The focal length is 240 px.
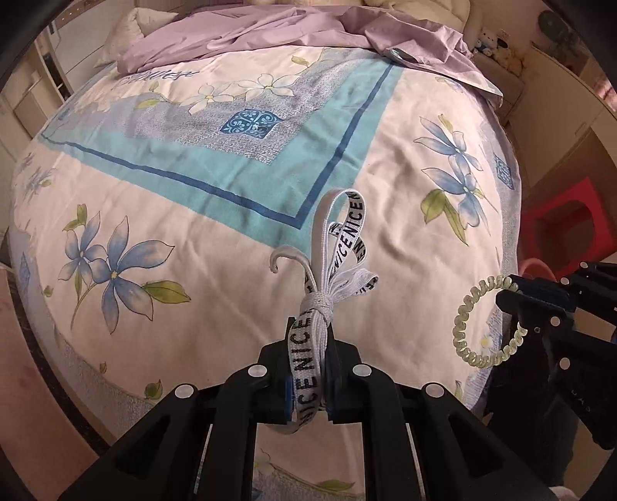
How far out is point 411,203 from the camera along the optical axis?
228 mm

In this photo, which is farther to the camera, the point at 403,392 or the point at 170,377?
the point at 170,377

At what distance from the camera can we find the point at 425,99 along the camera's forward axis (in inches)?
12.74

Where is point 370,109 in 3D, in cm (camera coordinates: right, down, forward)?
(9.7, -24.5, 30.4)

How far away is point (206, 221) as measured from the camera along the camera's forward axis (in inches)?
8.61

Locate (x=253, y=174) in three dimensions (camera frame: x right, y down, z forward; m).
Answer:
(-0.060, -0.099, 0.240)

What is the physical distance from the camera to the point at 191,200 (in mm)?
225

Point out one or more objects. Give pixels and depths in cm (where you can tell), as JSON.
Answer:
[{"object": "crumpled lilac sheet", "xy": [308, 34]}, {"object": "hair tie", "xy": [478, 320]}, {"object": "white knotted ribbon", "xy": [339, 251], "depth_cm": 11.4}]

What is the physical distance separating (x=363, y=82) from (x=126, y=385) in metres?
0.580

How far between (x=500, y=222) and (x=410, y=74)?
39.0cm

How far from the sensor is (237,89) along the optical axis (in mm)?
325

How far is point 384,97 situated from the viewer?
322mm

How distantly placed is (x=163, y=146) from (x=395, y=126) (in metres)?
0.338

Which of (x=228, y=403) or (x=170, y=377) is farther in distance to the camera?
(x=170, y=377)

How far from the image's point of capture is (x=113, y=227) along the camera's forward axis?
0.703ft

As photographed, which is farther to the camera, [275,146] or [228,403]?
[275,146]

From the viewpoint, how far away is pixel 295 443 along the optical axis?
15.6 centimetres

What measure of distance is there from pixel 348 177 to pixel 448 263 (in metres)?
0.138
